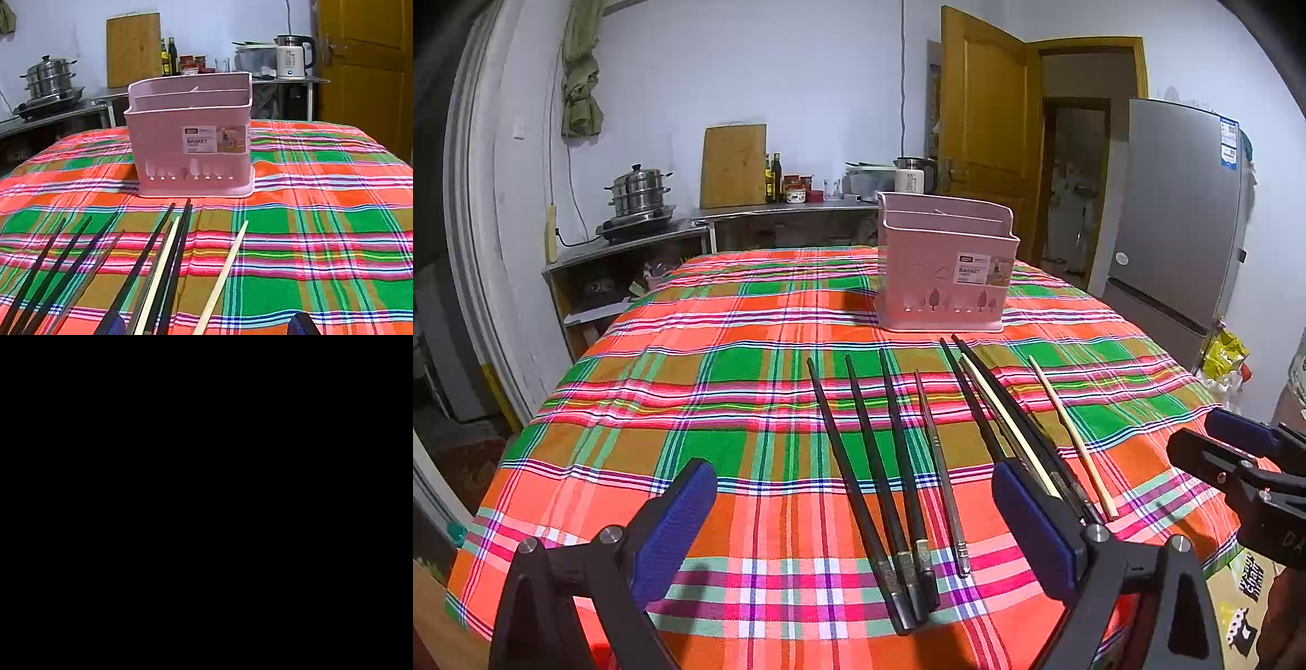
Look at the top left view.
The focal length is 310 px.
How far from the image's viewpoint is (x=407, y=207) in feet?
1.005

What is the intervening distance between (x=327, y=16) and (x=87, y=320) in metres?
1.813

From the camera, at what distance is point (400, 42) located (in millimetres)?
1621

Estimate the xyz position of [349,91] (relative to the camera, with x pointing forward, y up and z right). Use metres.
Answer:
(1.676, 0.484, 0.822)

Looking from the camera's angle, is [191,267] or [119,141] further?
[119,141]

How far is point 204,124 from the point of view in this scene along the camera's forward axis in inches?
13.53

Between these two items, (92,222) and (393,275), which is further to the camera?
(92,222)

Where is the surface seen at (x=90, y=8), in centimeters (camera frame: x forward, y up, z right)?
(161.2, 99.7, -67.1)

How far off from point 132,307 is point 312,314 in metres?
0.133

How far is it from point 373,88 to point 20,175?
1882 mm

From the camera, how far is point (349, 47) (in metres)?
1.587

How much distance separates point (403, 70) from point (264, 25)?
37.19 inches

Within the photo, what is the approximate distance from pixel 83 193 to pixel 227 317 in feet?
0.933

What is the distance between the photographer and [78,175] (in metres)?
0.470

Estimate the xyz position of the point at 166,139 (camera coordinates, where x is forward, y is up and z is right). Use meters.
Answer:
(0.358, 0.033, -0.046)

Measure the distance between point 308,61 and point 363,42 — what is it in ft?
1.488

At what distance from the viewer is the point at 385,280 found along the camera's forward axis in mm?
214

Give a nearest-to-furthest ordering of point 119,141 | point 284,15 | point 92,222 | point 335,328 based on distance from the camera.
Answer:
point 335,328 → point 92,222 → point 119,141 → point 284,15

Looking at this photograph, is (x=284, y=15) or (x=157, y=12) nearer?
(x=157, y=12)

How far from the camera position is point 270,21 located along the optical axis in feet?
5.952

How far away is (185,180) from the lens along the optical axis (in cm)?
37.6

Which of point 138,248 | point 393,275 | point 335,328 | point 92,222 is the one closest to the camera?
point 335,328

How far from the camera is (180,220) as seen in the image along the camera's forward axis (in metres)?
0.326
